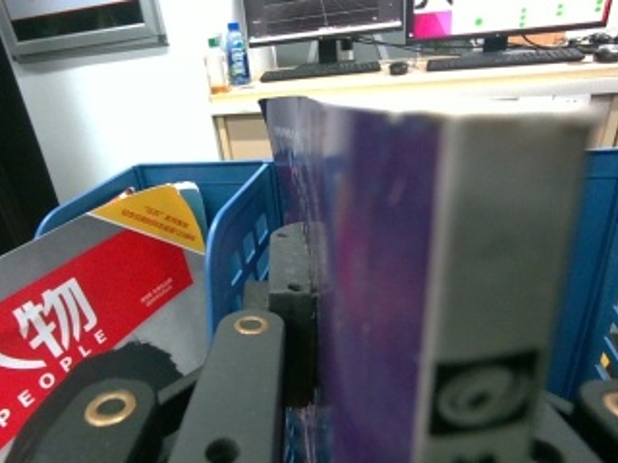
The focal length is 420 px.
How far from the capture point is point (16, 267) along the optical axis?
16.4 cm

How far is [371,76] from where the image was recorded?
141.8 centimetres

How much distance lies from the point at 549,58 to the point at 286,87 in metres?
0.795

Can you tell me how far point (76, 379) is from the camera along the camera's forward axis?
0.598 ft

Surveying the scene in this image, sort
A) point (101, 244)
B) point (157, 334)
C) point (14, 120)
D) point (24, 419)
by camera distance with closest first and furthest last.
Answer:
point (24, 419) → point (101, 244) → point (157, 334) → point (14, 120)

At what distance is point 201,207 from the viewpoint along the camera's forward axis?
0.734ft

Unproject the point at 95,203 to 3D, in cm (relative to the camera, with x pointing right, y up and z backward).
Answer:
(-10.7, 1.4, -20.5)

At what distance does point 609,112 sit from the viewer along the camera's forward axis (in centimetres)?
116.1

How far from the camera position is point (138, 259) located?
20.9 centimetres

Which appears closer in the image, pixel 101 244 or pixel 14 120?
pixel 101 244

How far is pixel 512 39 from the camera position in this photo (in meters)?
1.510

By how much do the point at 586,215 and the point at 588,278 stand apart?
35mm

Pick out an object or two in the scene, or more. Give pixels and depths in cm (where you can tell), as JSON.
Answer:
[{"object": "purple book", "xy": [420, 261]}, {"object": "red magazine", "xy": [24, 326], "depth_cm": 16.6}]

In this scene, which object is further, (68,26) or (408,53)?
(408,53)

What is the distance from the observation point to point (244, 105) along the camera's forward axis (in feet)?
4.466

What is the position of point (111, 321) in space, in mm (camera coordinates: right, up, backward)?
(-96, -44, -198)

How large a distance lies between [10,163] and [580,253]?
161.7 centimetres

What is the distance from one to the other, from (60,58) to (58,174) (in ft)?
1.507
